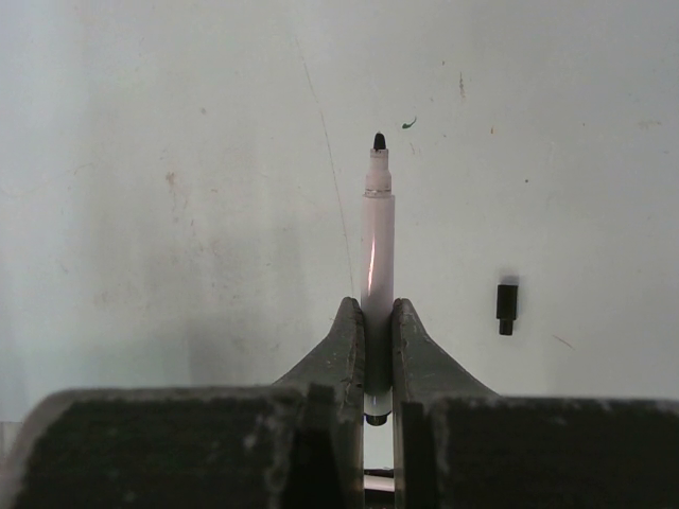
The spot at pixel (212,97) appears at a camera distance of 429 millimetres.
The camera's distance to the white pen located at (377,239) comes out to 115 millimetres.
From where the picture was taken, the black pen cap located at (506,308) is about 291 millimetres away.
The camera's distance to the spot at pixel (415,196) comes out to 333 millimetres.
